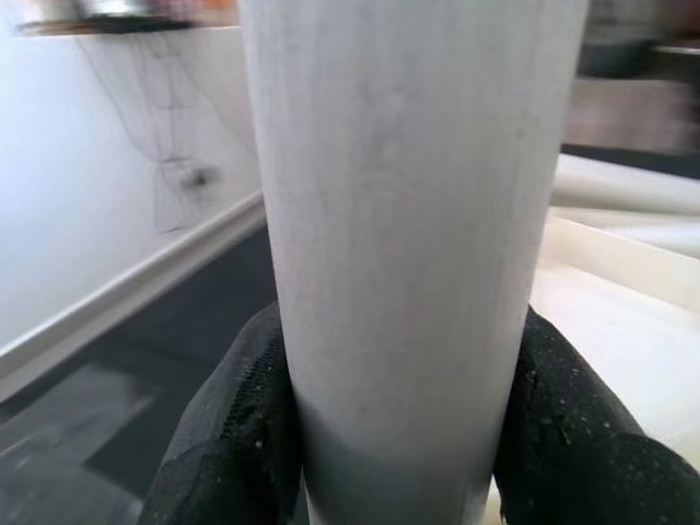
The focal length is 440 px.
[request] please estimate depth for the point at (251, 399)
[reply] 0.065 meters
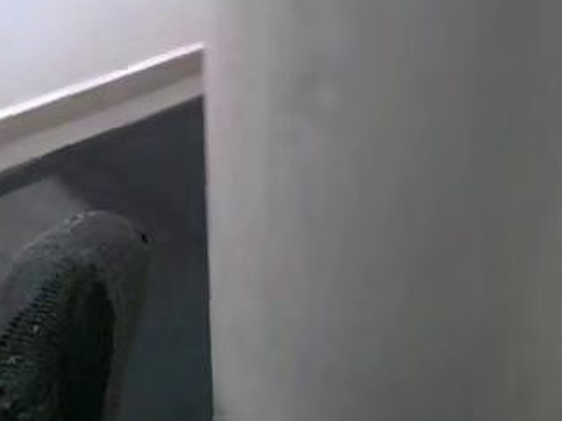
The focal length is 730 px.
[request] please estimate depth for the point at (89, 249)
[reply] 0.080 meters
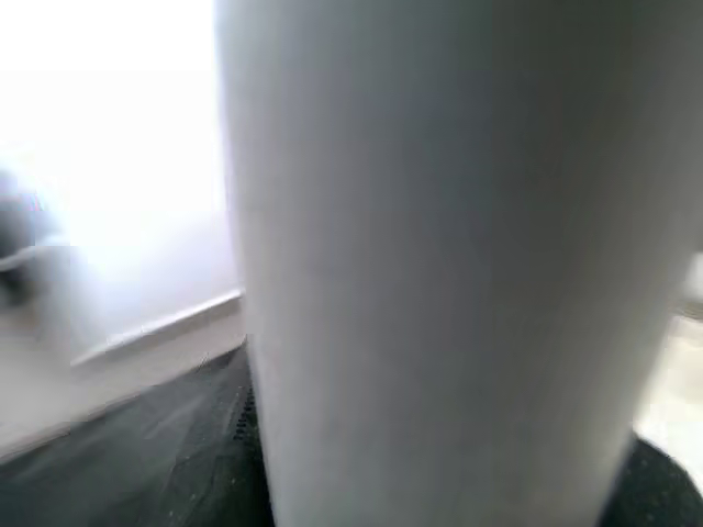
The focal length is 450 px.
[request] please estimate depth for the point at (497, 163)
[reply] 0.047 meters
